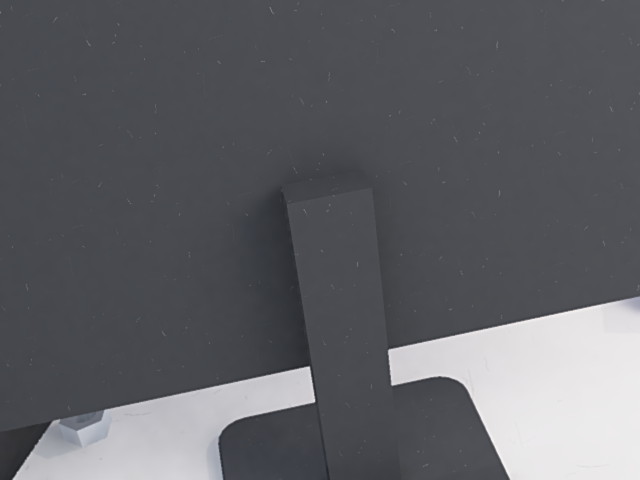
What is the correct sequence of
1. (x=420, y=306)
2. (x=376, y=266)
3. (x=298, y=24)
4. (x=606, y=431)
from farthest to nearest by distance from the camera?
(x=606, y=431), (x=420, y=306), (x=376, y=266), (x=298, y=24)

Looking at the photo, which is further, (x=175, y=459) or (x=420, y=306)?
(x=175, y=459)

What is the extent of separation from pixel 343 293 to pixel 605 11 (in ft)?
0.808

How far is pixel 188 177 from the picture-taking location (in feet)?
2.014

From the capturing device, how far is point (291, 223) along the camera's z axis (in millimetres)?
614

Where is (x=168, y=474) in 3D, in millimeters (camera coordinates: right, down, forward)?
(-127, 196, 810)

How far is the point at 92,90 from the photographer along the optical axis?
57.2 cm

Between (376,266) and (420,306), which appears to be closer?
(376,266)

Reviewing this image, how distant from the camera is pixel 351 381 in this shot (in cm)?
69.3

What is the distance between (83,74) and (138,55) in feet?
0.112

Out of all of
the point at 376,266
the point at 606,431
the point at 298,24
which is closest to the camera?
the point at 298,24

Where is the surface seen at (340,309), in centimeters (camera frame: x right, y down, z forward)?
(1.4, 4.7, 65.7)

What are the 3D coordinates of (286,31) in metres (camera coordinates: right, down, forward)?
(-0.020, -0.124, 0.575)

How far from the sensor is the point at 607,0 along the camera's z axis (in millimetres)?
603

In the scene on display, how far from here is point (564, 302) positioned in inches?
28.57

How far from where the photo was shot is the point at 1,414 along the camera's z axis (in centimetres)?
68.4

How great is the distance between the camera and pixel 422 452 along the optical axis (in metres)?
0.784

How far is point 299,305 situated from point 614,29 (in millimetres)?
278

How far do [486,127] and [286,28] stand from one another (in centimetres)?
15.1

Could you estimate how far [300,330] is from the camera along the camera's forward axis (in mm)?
694

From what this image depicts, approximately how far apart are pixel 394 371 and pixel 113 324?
31.2 cm

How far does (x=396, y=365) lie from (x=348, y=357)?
0.219m
